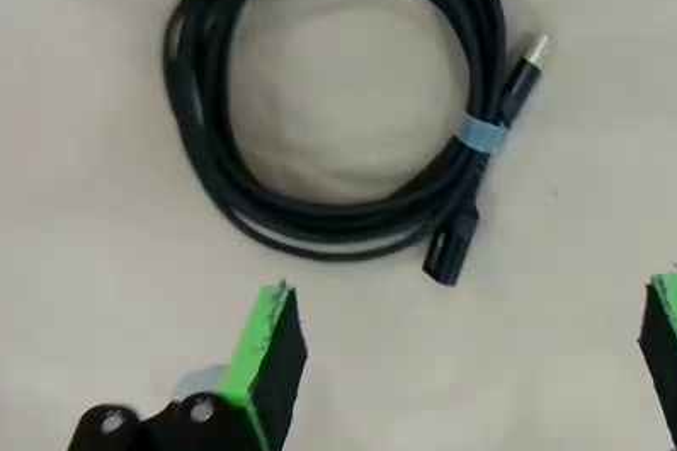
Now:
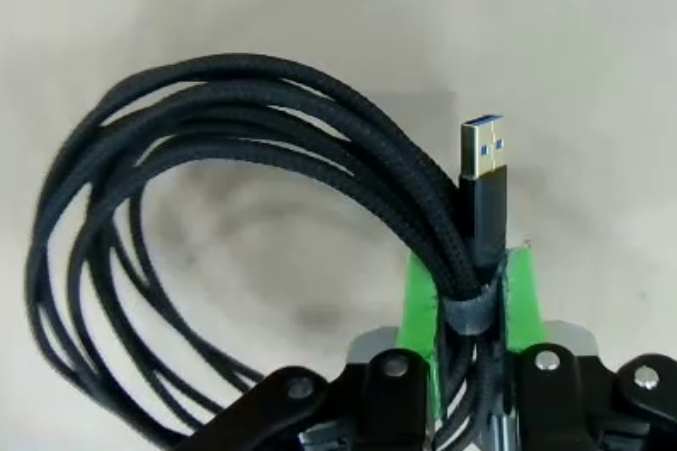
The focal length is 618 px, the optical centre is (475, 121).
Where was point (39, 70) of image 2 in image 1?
[82, 23]
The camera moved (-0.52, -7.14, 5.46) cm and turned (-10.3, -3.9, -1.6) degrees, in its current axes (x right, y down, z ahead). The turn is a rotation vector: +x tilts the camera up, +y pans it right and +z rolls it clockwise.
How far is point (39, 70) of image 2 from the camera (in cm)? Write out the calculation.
In image 1: (82, 23)
Lens distortion: too large to triangulate
Depth ≈ 17.5 cm
